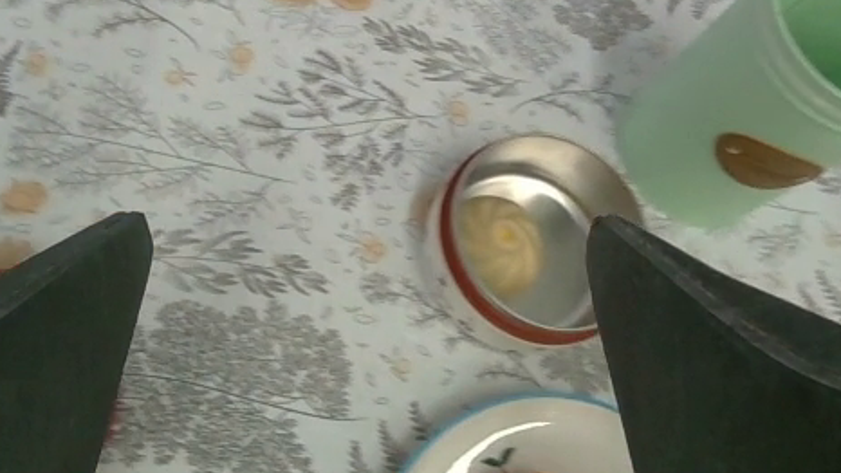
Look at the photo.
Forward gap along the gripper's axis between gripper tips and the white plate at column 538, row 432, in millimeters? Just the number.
58
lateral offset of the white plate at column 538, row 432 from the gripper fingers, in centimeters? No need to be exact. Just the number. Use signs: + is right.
8
